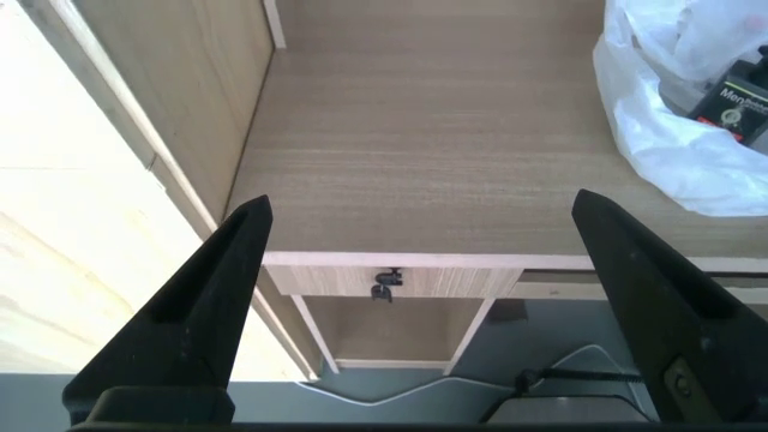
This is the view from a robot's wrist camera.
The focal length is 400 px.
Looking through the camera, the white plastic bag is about 499 millimetres away.
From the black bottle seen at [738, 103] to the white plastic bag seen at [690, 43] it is 174 millimetres.
